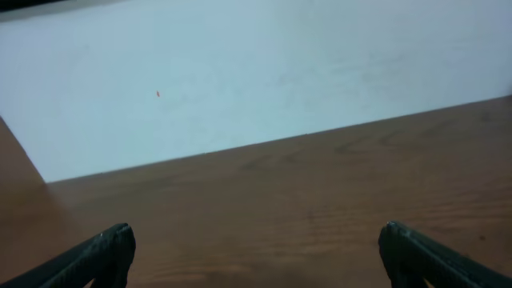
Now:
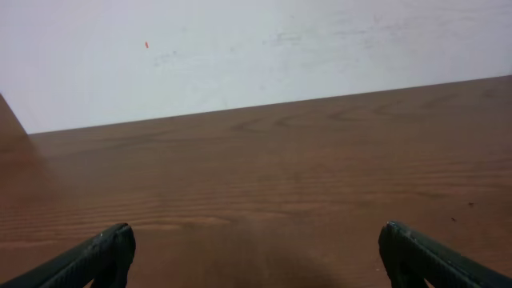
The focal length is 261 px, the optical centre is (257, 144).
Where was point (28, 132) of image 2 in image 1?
[46, 181]
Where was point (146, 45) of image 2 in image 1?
[158, 94]
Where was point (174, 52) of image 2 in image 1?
[184, 97]
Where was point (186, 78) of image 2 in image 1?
[196, 120]
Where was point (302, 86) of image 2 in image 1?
[306, 120]
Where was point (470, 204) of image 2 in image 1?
[482, 238]
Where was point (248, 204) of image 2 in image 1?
[267, 248]
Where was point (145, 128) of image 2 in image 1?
[159, 170]
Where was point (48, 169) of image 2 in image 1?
[70, 219]
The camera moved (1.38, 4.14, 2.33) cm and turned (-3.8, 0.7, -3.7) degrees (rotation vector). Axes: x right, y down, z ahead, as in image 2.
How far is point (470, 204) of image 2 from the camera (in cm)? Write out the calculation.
Same point in image 1: (482, 238)
Lens distortion: small
Corrected for the turn = (482, 238) rotated by (3.8, -0.7, 3.7) degrees = (466, 232)
Disparity in y = 232 - 204 = 28 px
Pixels from centre = 232 - 144 = 88 px
Depth = (focal length · move down - pixels from centre · move ahead) / disparity = (261 · 4.14 - 88 · 2.33) / 28 = (1080.54 - 205.04) / 28 = 875.5 / 28 = 31.3 cm
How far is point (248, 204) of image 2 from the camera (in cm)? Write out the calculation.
Same point in image 1: (267, 248)
Lens distortion: small
Corrected for the turn = (267, 248) rotated by (3.8, -0.7, 3.7) degrees = (258, 229)
Disparity in y = 229 - 204 = 25 px
Pixels from centre = 229 - 144 = 85 px
Depth = (focal length · move down - pixels from centre · move ahead) / disparity = (261 · 4.14 - 85 · 2.33) / 25 = (1080.54 - 198.05) / 25 = 882.49 / 25 = 35.3 cm
